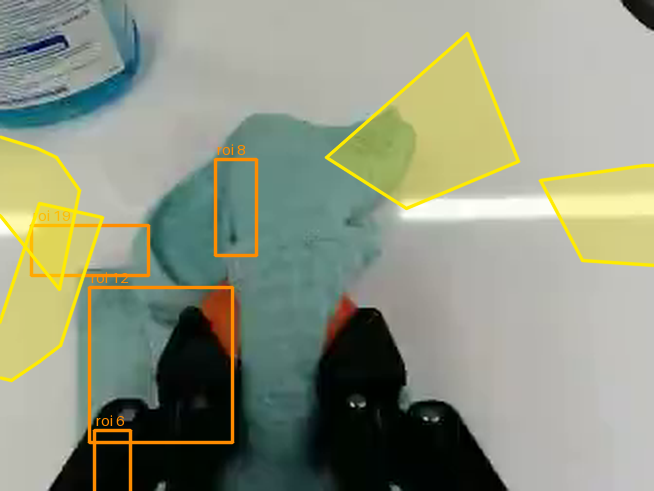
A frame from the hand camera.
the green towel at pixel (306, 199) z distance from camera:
6.3 in
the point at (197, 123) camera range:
9.4 in
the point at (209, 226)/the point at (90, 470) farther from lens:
The point at (209, 226)
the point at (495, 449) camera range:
8.3 in
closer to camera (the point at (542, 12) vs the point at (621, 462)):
The point at (621, 462)
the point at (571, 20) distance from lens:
11.4 in
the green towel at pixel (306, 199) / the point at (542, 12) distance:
8.9 in
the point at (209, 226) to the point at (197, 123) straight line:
3.1 in
